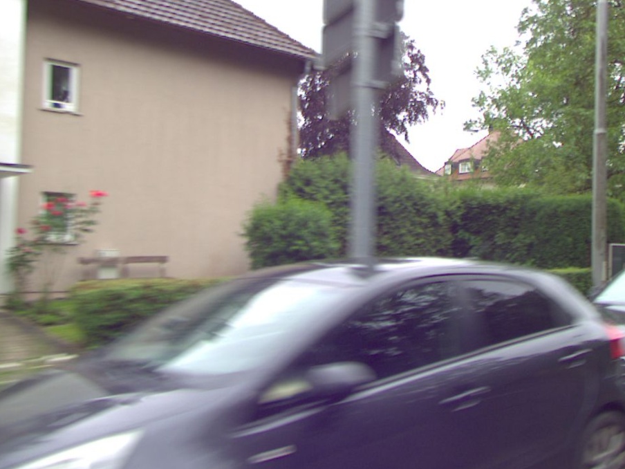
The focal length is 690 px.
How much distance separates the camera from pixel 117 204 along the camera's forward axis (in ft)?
49.5

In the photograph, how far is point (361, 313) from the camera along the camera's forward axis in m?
4.08

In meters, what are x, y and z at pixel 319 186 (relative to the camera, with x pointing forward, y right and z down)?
(17.25, 0.16, -1.15)

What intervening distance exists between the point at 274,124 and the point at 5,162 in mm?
7706

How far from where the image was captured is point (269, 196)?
693 inches

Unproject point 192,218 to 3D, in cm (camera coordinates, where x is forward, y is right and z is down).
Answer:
(1622, -283, -38)

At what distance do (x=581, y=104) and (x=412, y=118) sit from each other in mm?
31330

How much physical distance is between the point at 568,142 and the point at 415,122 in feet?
109

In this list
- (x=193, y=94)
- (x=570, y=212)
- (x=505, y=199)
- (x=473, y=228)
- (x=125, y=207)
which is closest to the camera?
(x=125, y=207)

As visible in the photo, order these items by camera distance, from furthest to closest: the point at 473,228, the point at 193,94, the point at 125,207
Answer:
1. the point at 473,228
2. the point at 193,94
3. the point at 125,207

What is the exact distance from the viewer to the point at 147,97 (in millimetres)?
15536

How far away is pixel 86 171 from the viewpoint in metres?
14.7

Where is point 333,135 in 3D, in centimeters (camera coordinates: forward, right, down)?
(5156, 155, -715)

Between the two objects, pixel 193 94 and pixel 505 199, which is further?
pixel 505 199

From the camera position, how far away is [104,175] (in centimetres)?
1494

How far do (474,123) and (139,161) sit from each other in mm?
31508

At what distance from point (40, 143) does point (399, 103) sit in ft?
136

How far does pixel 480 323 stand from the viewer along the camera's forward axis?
174 inches

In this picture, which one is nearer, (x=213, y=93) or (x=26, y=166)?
(x=26, y=166)

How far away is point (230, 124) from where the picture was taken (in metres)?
16.8

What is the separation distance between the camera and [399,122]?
2168 inches

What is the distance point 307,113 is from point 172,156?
137 feet

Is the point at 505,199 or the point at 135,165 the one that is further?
the point at 505,199
